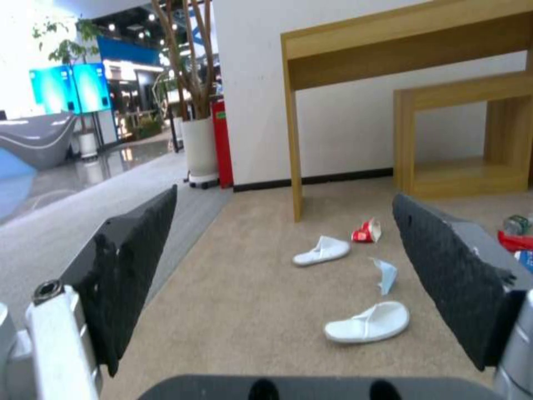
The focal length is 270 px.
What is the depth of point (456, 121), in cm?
178.8
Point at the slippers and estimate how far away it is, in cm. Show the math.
Location: (370, 323)
Endpoints: (331, 340), (408, 311)
Apparent span = sqrt((408 - 331)**2 + (340 - 311)**2) = 82 px
Physical span ~ 23.6 cm
Depth = focal length * physical span / apparent span = 270 * 23.6 / 82 = 77.7 cm
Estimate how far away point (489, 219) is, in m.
1.189
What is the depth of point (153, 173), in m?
3.453
